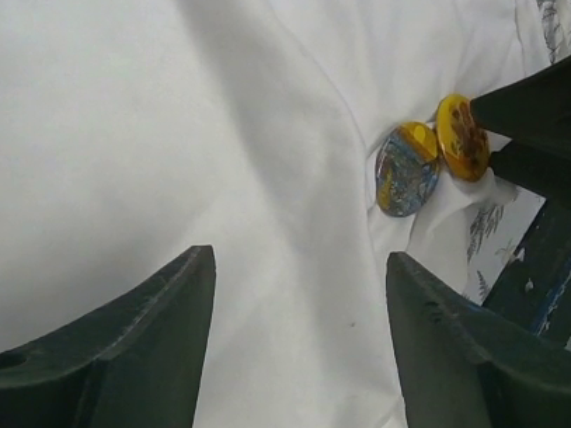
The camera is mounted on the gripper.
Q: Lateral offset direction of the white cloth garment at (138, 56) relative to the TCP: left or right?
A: left
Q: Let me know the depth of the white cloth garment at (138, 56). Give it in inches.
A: approx. 6.5 inches
